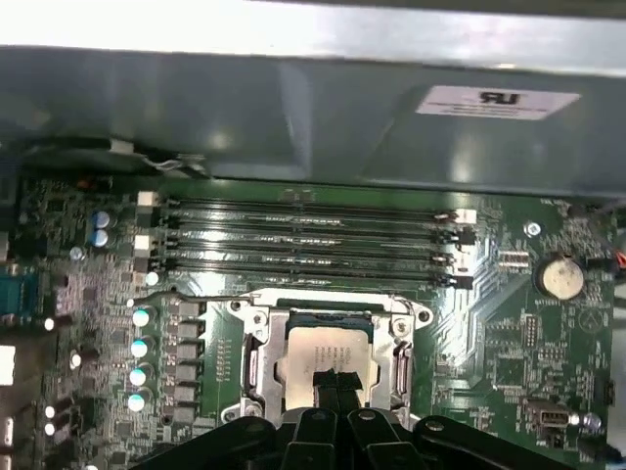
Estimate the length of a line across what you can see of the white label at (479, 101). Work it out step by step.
Physical size ~ 3.2 cm
Endpoints: (423, 98), (564, 107)
Size in pixels = sqrt((564 - 423)**2 + (107 - 98)**2) = 141 px
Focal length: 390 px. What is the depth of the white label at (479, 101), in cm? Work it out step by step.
Depth = focal length * physical size / size in pixels = 390 * 3.2 / 141 = 8.9 cm
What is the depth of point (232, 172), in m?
0.192
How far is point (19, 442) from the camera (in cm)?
18.8
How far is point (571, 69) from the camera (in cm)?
7.0
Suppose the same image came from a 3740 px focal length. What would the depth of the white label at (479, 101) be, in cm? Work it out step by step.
Depth = focal length * physical size / size in pixels = 3740 * 3.2 / 141 = 84.9 cm
